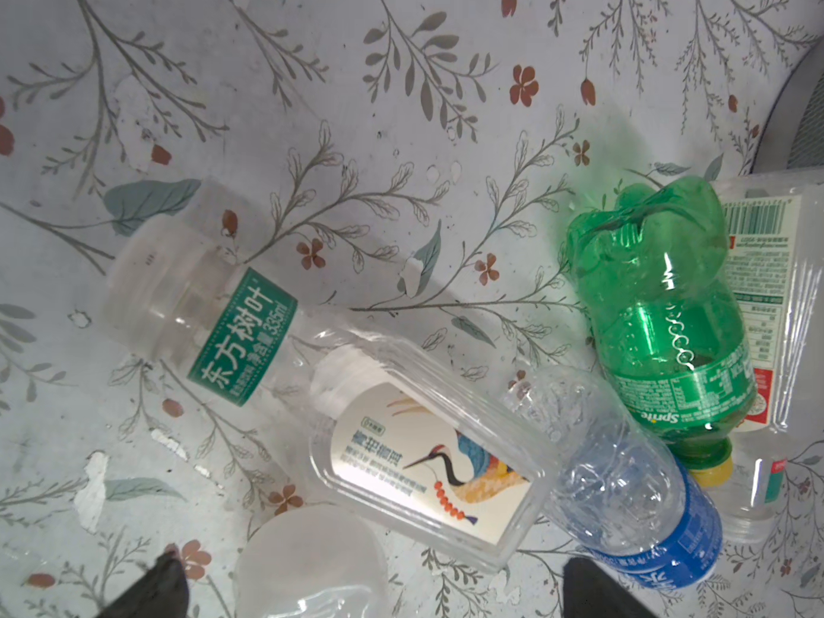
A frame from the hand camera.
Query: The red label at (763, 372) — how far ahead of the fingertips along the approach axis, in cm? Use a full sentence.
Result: The forward offset of the red label at (763, 372) from the gripper's fingertips along the tool axis is 11.6 cm.
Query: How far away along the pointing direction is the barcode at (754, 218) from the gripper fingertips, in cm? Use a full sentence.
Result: The barcode at (754, 218) lies ahead of the gripper tips, along the gripper axis, by 13.7 cm.
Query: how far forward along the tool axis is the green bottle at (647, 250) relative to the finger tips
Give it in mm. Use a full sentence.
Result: To be level with the green bottle at (647, 250), the gripper must still advance 103 mm.
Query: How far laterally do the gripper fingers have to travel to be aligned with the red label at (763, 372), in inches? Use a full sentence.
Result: The sideways correction needed to align the end effector with the red label at (763, 372) is 7.9 in to the right.
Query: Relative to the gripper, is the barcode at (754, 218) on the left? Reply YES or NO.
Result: NO
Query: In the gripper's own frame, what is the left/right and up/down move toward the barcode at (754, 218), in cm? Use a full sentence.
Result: The gripper should go 18.6 cm to the right and 5.6 cm up.
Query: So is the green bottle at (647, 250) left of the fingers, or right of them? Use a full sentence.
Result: To line up with the green bottle at (647, 250), the gripper must shift right.
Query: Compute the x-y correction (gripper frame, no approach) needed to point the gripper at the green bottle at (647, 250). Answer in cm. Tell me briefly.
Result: It's 11.4 cm to the right and 4.9 cm up.
